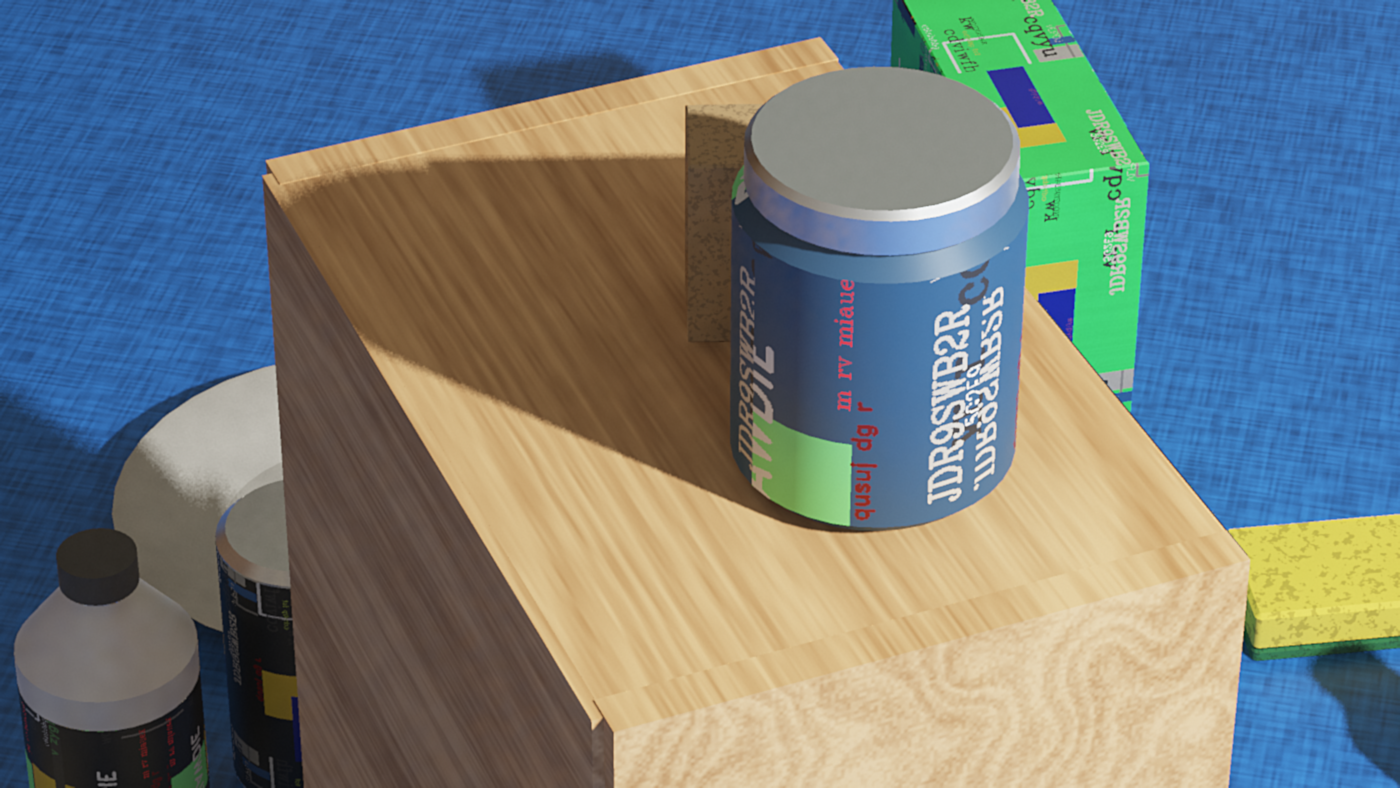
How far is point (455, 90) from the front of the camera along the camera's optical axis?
2.162 m

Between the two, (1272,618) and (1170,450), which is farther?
(1170,450)

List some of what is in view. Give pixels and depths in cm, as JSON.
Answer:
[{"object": "bottle", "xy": [110, 676], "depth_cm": 164.3}]

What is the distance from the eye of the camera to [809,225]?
1185 millimetres

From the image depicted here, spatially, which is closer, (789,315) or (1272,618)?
(789,315)

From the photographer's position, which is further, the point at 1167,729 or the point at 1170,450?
the point at 1170,450

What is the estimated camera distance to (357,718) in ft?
4.713

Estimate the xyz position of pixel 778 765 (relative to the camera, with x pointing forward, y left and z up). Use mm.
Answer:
(1205, -21, -101)

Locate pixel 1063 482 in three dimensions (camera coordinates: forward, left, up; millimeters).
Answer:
(1261, -104, -25)

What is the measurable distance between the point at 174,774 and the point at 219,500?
23.5 centimetres

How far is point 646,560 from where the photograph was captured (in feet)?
4.042

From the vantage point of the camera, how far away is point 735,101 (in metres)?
1.421

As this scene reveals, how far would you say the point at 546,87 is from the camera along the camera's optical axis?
2.165m

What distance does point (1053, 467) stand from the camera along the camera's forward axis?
126.6 cm

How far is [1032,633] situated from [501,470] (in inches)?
6.39

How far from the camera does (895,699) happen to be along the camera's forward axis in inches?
47.56

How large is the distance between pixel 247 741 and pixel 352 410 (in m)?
0.409

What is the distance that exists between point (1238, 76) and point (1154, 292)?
7.56 inches
